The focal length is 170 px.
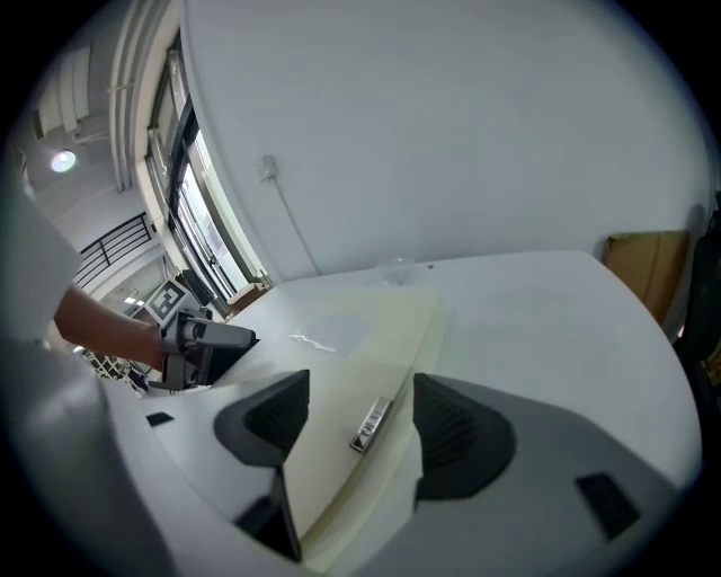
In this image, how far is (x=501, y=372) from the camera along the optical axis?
0.137m

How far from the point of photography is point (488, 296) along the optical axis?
23.6 centimetres

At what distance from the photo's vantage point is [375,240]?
55.6cm

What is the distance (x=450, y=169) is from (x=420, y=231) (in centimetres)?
18.7

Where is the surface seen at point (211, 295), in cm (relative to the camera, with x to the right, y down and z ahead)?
(-254.3, 13.5, 233.6)

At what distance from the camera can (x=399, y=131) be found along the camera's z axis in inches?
13.53

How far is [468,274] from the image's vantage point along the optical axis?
30.7 cm

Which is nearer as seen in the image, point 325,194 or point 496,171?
point 496,171

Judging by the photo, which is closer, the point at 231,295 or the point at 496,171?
the point at 496,171

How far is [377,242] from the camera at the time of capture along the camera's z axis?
0.556 meters

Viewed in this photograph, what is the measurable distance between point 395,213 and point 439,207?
12.7cm

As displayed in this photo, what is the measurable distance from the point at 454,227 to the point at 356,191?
1.022ft

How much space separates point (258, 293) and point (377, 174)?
866 mm

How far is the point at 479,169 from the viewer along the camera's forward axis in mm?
316

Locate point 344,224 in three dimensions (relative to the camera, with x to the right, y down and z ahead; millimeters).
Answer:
(-59, -222, 575)

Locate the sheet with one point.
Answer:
(349,371)

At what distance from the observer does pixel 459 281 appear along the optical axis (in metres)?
0.301

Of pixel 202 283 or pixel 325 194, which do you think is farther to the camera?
pixel 202 283
